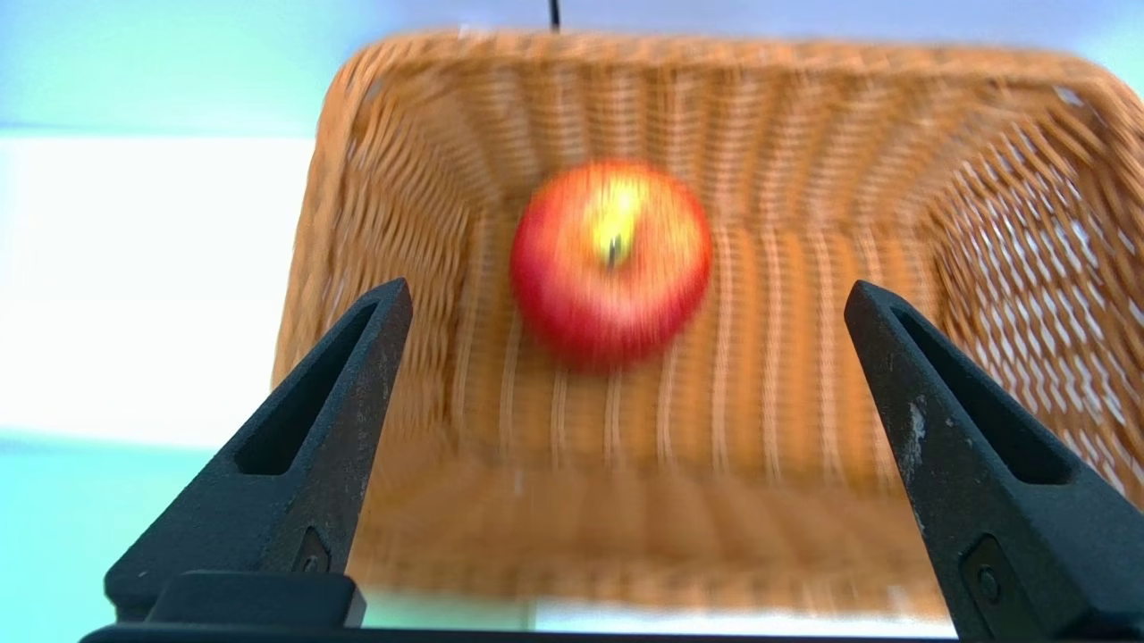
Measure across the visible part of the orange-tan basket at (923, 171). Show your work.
Real size ≈ 19.7 cm
Edges: (703, 605), (723, 40)
Size in pixels = √((723 - 703)² + (605 - 40)²) = 565 px
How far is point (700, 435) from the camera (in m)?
0.26
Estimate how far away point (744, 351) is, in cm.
27.0
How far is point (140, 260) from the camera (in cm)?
30.0
